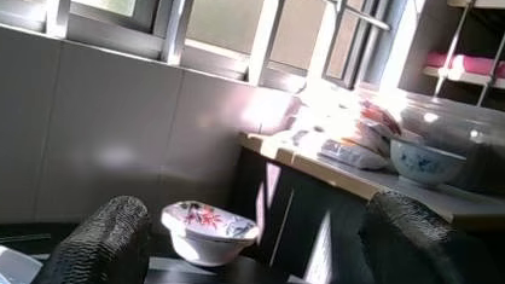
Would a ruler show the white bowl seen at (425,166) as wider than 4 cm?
Yes.

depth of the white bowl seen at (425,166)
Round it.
75 cm.

